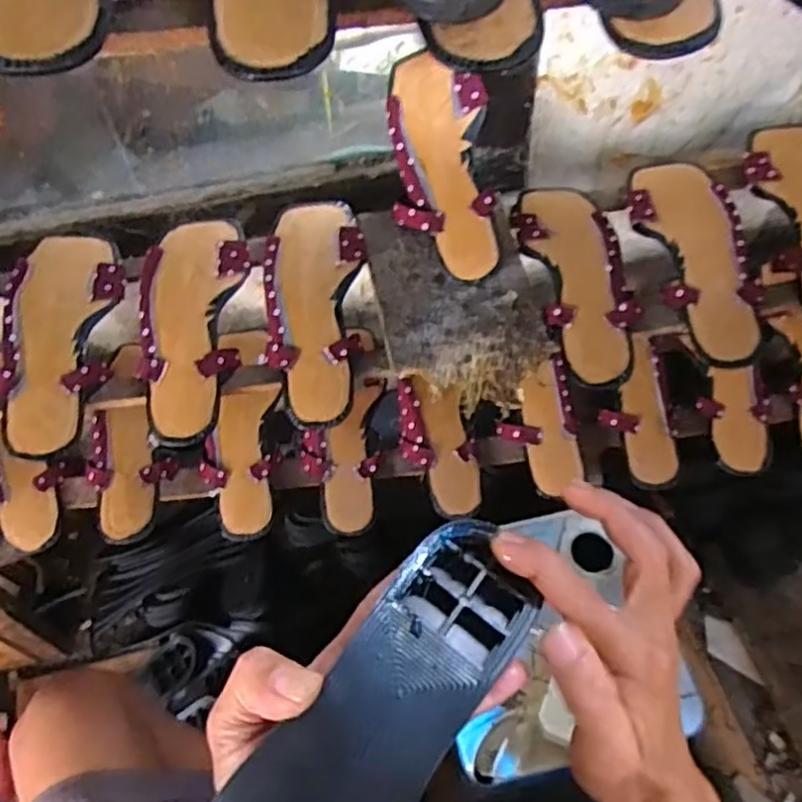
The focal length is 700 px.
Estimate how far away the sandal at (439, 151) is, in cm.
65.0
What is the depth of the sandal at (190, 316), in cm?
61.4
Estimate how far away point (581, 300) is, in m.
0.627
